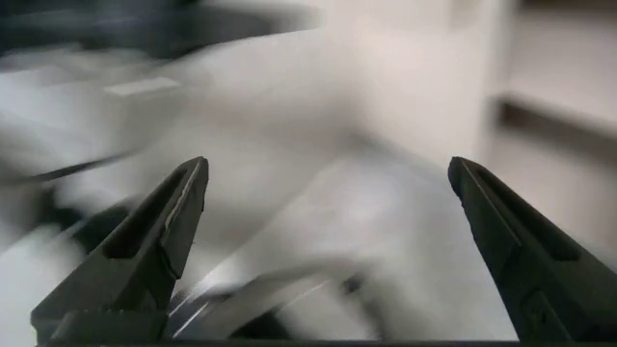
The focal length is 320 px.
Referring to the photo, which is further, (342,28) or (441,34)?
(342,28)

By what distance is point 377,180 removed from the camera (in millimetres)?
996

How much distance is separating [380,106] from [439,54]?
0.998 feet

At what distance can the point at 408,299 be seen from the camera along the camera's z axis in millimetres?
758

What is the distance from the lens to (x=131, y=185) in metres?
0.770

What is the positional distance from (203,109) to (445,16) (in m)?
0.530

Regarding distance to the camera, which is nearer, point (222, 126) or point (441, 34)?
point (441, 34)

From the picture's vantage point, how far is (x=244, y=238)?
103.7cm

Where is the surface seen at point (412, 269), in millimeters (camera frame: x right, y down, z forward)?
(263, 244, 797)

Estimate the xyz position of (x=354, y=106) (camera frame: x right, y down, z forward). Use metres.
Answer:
(0.142, -0.202, 0.969)

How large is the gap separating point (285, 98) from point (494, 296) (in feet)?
2.215

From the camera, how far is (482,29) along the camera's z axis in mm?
483

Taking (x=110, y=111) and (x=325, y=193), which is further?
(x=325, y=193)

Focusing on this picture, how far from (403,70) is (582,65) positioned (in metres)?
0.303

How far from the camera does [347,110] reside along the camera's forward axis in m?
0.966

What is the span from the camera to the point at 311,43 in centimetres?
77.9

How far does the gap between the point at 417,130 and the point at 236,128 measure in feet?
1.526

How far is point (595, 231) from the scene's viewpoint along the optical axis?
59.2 centimetres

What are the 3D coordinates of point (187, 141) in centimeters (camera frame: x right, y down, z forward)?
(-29.0, -7.6, 76.4)

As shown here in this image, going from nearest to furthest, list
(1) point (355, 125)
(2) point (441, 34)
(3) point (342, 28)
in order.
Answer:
(2) point (441, 34), (3) point (342, 28), (1) point (355, 125)

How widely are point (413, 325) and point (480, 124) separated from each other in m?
0.464

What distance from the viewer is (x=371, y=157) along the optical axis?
3.474ft

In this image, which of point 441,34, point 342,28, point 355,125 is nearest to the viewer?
point 441,34
